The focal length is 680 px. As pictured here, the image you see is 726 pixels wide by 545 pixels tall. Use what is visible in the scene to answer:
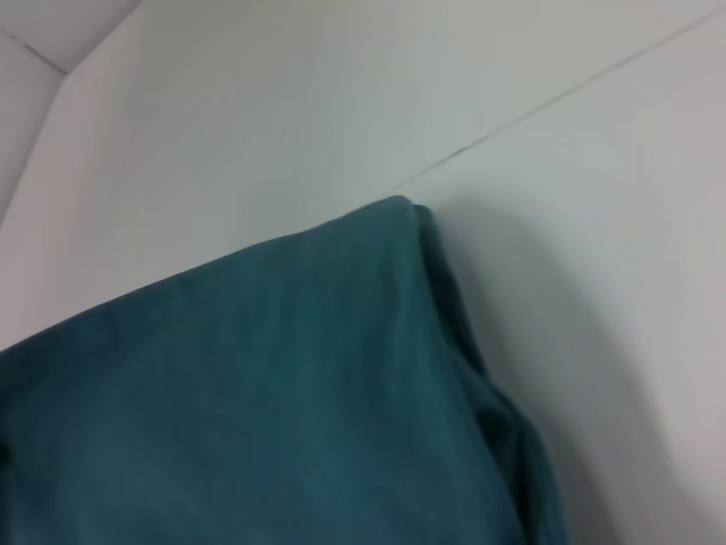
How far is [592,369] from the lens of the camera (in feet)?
0.80

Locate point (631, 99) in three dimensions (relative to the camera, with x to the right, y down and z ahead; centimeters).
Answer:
(11.0, -7.4, 29.2)

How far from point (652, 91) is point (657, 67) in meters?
0.01

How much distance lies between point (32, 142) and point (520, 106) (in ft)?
3.00

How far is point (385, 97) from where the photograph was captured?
42.5 centimetres

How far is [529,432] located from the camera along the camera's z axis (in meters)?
0.24

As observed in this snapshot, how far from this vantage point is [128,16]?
99.4 cm

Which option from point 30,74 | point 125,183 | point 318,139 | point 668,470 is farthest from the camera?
point 30,74

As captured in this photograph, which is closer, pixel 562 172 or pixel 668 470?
pixel 668 470

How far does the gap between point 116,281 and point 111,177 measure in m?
0.18

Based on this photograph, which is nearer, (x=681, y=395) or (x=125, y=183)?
(x=681, y=395)

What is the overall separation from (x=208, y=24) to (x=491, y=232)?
1.772 ft

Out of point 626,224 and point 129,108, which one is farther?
point 129,108

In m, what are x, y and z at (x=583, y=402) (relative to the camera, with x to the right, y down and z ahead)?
(0.074, 0.044, 0.241)

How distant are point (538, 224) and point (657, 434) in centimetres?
10.5

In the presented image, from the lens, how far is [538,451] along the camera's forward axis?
23.5cm

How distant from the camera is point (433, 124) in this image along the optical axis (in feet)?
1.24

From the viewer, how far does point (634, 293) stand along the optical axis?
0.25 m

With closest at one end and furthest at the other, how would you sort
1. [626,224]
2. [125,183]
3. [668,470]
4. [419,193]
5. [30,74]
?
[668,470] → [626,224] → [419,193] → [125,183] → [30,74]

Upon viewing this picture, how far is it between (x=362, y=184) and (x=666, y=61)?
0.17 metres

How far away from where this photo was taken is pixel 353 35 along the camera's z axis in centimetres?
49.4

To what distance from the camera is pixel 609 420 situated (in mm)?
232

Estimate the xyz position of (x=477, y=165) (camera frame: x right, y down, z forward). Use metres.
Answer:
(0.053, -0.055, 0.337)
